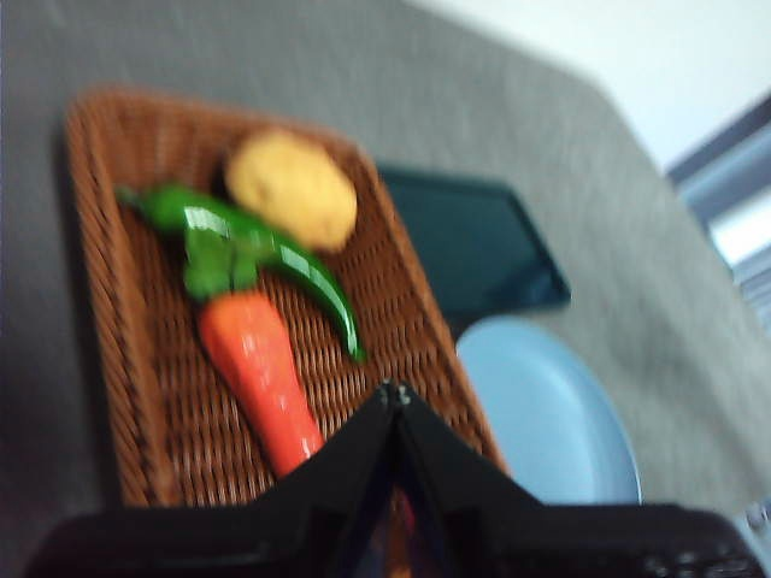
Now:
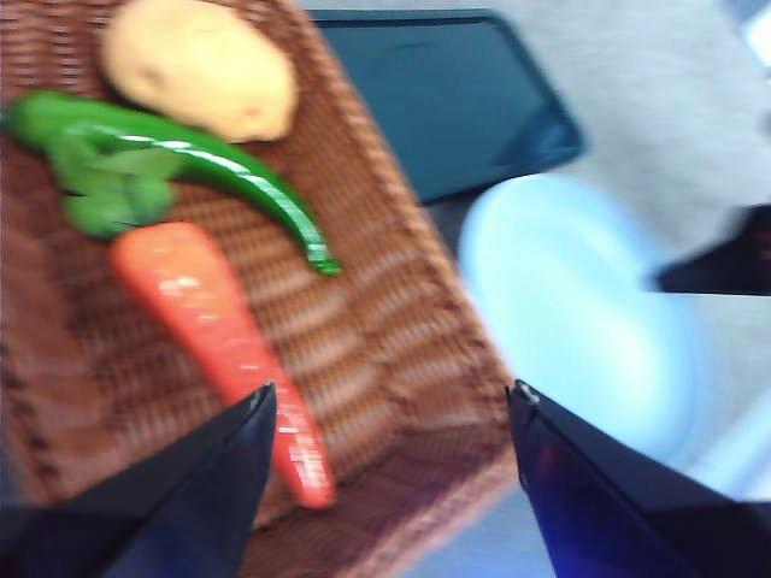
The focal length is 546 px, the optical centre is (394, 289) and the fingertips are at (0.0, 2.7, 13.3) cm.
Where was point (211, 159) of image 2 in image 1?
[289, 254]
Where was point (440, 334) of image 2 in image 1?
[450, 417]
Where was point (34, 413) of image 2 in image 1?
[144, 418]
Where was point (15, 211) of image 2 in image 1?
[135, 272]
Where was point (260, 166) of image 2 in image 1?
[323, 268]
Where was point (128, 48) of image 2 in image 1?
[250, 169]
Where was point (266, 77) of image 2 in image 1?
[341, 204]
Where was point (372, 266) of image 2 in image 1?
[398, 357]
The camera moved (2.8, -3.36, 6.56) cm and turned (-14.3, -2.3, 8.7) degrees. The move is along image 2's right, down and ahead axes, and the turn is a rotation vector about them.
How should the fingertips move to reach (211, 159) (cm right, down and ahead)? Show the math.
Match in image 1: (289, 254)
Lens distortion: small
With the camera's turn undone = (289, 254) rotated by (14.3, 2.3, -8.7) degrees = (293, 129)
Disparity in x = 293 - 211 = 82 px
Pixels from centre = 293 - 394 = -101 px
Depth = (focal length * move right - pixels from centre * move ahead) / disparity = (546 * 2.8 - (-101) * 6.56) / 82 = (1528.8 - (-662.56)) / 82 = 2191.36 / 82 = 26.7 cm
Right of the camera = (x - centre x) * depth / focal length = (211 - 394) * 26.7 / 546 = -8.9 cm
Down from the camera = (y - centre y) * depth / focal length = (159 - 289) * 26.7 / 546 = -6.4 cm
Offset = (right, down, depth) - fingertips = (-8.9, -6.4, 26.7) - (0.0, 2.7, 13.3) = (-8.9, -9.1, 13.4) cm
If I closed now, would that point be between the fingertips? no
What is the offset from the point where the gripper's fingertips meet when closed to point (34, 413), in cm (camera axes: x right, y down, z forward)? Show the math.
Match in image 1: (144, 418)
Lens distortion: small
With the camera's turn undone = (144, 418) rotated by (14.3, 2.3, -8.7) degrees = (189, 312)
Disparity in x = 189 - 34 = 155 px
Pixels from centre = 189 - 394 = -205 px
Depth = (focal length * move right - pixels from centre * move ahead) / disparity = (546 * 2.8 - (-205) * 6.56) / 155 = (1528.8 - (-1344.8)) / 155 = 2873.6 / 155 = 18.5 cm
Right of the camera = (x - centre x) * depth / focal length = (34 - 394) * 18.5 / 546 = -12.2 cm
Down from the camera = (y - centre y) * depth / focal length = (413 - 289) * 18.5 / 546 = 4.2 cm
Offset = (right, down, depth) - fingertips = (-12.2, 4.2, 18.5) - (0.0, 2.7, 13.3) = (-12.2, 1.5, 5.2) cm
If I closed now, would that point be between the fingertips? no
